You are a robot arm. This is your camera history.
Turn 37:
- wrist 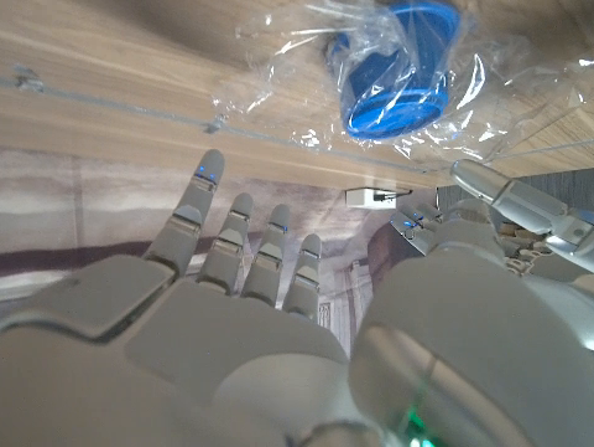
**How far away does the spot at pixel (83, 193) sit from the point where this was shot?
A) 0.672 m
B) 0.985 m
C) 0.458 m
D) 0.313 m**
C

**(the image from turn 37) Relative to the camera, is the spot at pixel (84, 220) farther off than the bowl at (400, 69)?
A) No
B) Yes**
B

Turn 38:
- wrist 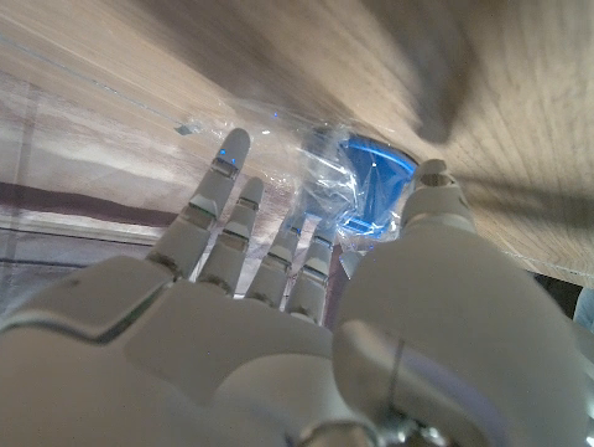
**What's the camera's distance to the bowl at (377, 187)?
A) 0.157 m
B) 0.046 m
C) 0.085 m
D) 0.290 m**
A

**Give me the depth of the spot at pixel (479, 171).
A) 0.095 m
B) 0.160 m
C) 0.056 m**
B

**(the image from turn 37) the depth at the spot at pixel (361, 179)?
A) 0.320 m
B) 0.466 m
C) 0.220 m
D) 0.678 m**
D

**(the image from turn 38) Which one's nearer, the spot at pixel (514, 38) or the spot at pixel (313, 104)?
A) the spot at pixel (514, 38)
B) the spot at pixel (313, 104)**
A

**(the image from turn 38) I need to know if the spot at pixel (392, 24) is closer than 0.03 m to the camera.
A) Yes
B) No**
B

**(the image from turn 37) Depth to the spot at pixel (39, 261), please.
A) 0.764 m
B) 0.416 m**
B

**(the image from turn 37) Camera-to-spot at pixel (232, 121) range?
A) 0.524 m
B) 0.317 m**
B

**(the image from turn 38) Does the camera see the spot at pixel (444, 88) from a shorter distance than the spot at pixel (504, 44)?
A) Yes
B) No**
B

